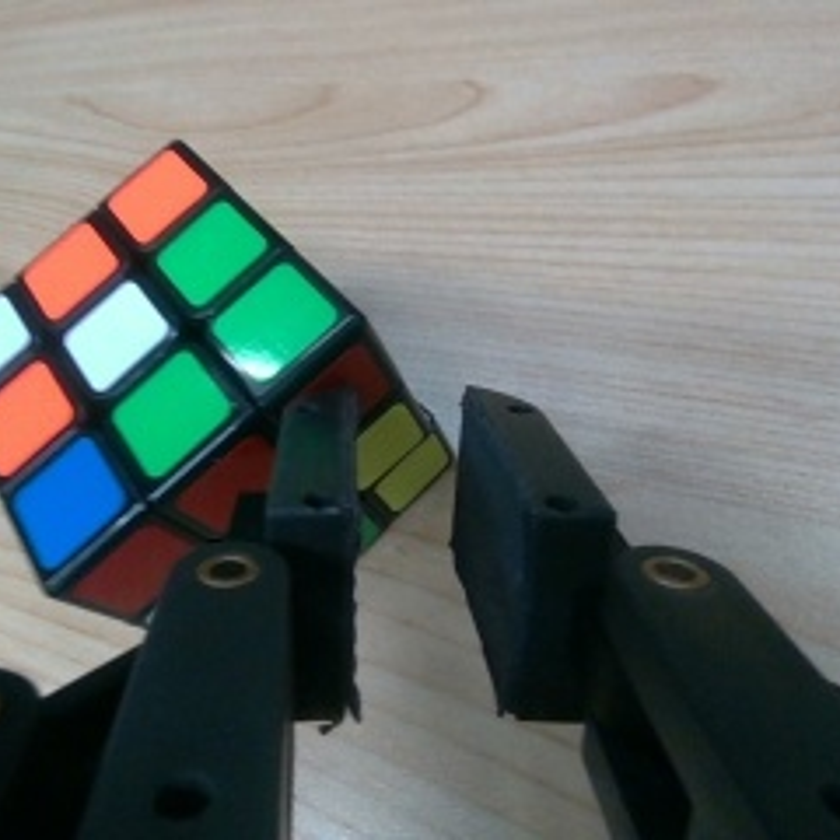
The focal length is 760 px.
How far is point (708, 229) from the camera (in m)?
0.149
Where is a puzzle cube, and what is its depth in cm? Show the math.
Position in the image: (127, 365)
Edges: (25, 548), (333, 289)
Size in pixels = √((333 - 25)² + (548 - 289)²) = 402 px
Real size ≈ 4.8 cm
Distance from the camera = focal length · real size / size in pixels = 760 · 4.8 / 402 = 9.1 cm
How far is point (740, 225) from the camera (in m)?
0.147
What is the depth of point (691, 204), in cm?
15.2
